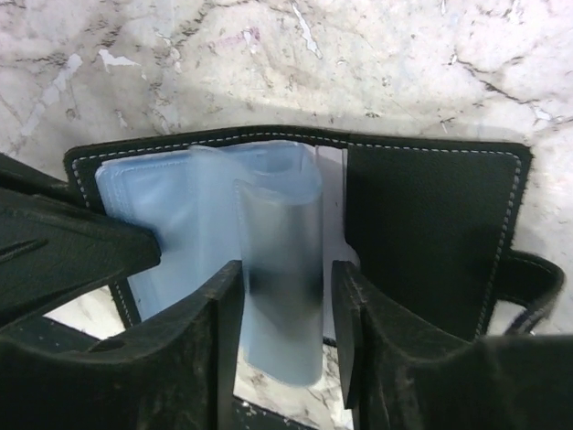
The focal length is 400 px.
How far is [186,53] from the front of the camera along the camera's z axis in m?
0.16

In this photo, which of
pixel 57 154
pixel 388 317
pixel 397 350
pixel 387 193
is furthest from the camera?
pixel 57 154

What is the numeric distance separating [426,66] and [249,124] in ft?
0.23

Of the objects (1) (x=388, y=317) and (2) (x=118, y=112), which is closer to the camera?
(1) (x=388, y=317)

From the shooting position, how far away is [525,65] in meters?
0.12

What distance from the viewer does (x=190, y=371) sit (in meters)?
0.08

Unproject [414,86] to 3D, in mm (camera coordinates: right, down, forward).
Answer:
(43, -43, 131)

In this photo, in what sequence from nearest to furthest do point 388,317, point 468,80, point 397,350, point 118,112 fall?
1. point 397,350
2. point 388,317
3. point 468,80
4. point 118,112

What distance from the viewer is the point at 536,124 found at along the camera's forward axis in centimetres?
12.1

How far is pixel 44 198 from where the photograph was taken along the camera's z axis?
0.435 ft

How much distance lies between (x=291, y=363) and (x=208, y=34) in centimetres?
13.0

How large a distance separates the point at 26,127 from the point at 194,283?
12.9 centimetres

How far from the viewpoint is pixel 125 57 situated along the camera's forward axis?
6.66 inches

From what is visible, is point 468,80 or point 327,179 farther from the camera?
point 327,179

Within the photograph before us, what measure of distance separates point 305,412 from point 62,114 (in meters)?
0.20

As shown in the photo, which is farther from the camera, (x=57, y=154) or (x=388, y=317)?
(x=57, y=154)

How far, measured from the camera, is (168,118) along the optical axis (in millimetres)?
173

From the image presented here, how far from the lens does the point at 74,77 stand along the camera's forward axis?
0.603 ft

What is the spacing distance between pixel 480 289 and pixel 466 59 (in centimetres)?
8.4

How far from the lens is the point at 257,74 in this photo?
151 millimetres

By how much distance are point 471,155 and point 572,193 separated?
0.115 feet

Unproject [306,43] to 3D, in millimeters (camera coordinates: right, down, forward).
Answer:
(7, -60, 139)

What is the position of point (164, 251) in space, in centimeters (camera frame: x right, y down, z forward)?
(-4.6, 1.4, 15.2)
